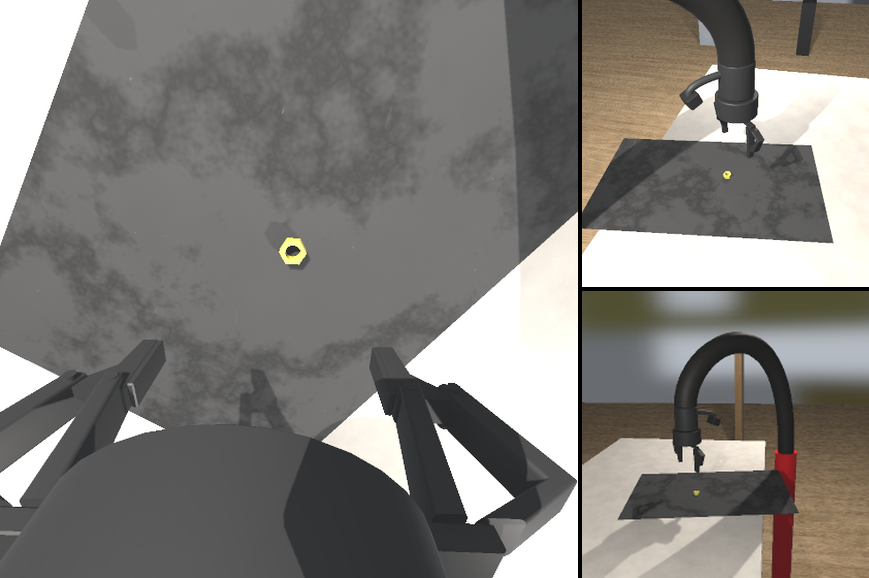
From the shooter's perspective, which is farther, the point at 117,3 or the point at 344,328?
the point at 344,328

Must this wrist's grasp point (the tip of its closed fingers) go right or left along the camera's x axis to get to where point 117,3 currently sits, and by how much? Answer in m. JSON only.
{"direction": "left", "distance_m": 0.082}

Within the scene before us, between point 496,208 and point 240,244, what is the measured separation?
0.564ft

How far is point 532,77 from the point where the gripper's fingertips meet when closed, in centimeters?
21.1

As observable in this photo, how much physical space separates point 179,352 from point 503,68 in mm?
285

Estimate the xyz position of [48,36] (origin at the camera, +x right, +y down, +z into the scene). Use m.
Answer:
(-0.133, -0.140, 0.177)

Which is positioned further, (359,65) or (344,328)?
(344,328)

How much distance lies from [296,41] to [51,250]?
212 mm

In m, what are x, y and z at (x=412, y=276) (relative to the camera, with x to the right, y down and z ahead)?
(0.089, -0.009, 0.231)

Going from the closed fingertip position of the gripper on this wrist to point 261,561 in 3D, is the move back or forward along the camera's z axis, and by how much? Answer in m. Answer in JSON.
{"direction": "back", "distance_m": 0.108}

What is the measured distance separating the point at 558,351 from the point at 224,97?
12.13 inches

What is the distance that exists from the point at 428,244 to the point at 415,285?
3.1 cm

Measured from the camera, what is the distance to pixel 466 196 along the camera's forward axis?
0.680ft

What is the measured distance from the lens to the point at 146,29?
175 mm

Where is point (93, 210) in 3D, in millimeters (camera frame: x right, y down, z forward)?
(-132, -53, 216)

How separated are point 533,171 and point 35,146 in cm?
31.2

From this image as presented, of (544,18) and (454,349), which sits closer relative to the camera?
(544,18)

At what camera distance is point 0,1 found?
0.171 m

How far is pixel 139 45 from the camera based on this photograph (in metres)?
0.178

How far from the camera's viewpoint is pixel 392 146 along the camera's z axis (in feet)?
0.644

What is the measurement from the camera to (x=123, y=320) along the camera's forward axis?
0.252m

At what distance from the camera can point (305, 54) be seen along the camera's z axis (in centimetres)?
17.8

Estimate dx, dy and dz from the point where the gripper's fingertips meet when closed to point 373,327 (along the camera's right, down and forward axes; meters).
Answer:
(0.076, 0.001, 0.105)

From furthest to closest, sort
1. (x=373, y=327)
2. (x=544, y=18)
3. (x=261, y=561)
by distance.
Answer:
(x=373, y=327) > (x=544, y=18) > (x=261, y=561)

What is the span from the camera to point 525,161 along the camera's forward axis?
0.198 m

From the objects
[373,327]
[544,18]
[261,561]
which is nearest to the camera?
[261,561]

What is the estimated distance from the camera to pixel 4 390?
28.6 centimetres
